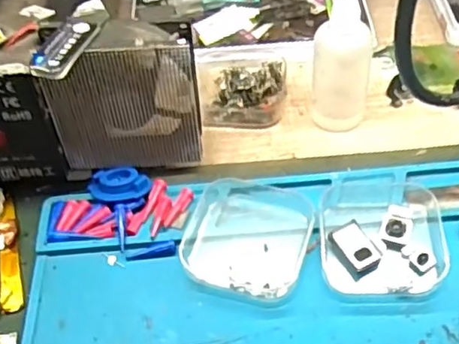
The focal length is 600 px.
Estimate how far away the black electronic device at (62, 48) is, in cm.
29.4
